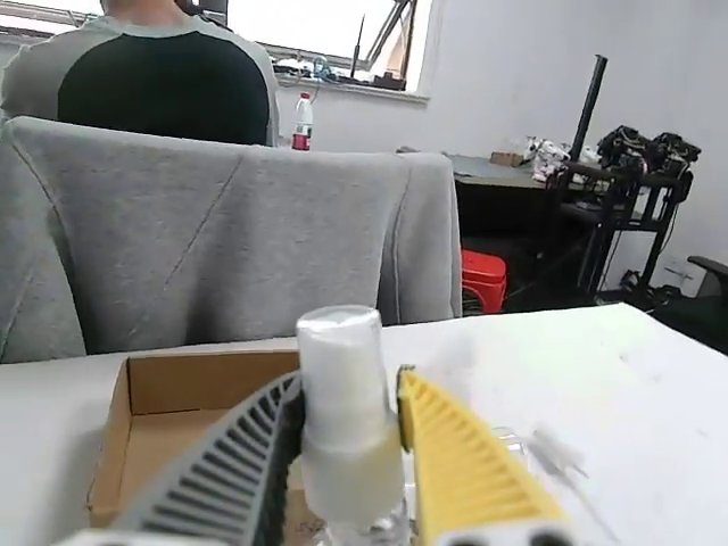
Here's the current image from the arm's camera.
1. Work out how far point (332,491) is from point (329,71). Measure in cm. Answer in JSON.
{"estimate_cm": 274.4}
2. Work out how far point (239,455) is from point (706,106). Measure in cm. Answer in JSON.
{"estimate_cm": 313.7}
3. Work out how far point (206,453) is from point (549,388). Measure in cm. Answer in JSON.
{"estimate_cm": 48.9}
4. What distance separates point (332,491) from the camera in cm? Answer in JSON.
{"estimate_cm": 11.9}
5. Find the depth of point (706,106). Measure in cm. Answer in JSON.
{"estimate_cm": 256.1}
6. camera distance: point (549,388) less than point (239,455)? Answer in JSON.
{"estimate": false}
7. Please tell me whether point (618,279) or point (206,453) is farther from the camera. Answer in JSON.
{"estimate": "point (618,279)"}
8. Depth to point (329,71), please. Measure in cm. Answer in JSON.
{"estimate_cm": 262.7}
